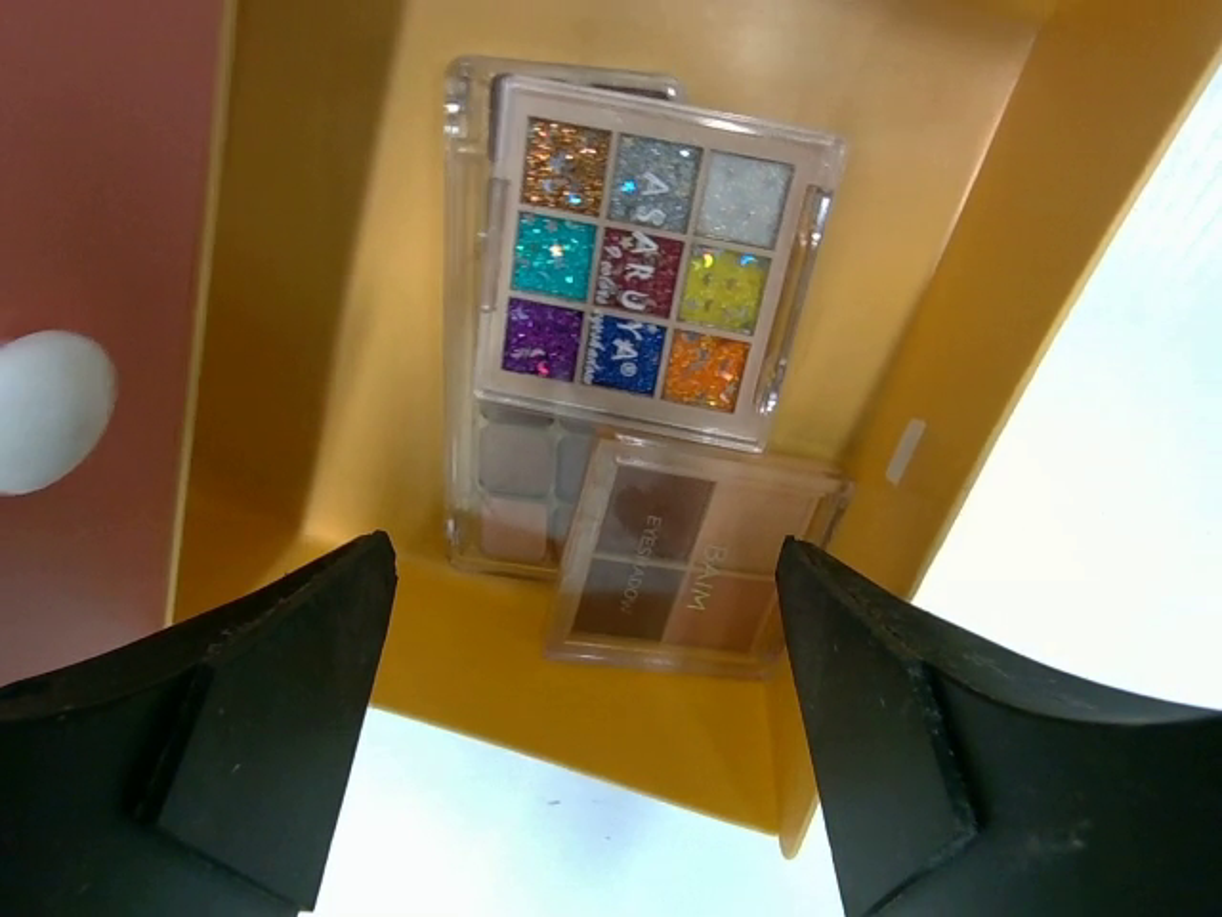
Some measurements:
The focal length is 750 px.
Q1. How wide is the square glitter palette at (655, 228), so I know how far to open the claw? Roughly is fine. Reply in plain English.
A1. 0.07 metres wide.

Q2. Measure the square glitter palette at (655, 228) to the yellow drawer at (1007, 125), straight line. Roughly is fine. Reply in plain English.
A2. Close to 0.08 metres.

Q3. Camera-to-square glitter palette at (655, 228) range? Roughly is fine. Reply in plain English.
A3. Somewhere near 0.16 metres.

